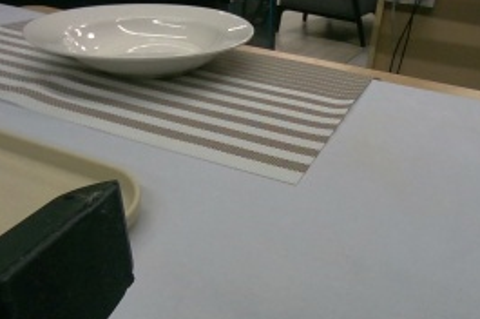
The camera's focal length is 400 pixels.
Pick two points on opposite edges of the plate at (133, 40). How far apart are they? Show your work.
Physical size: about 18.8 cm
Opposite edges: (28, 40), (247, 40)
Size in pixels = 247 - 28 = 219 px
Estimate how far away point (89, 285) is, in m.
0.071
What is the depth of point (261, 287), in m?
0.177
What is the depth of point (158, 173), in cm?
24.6
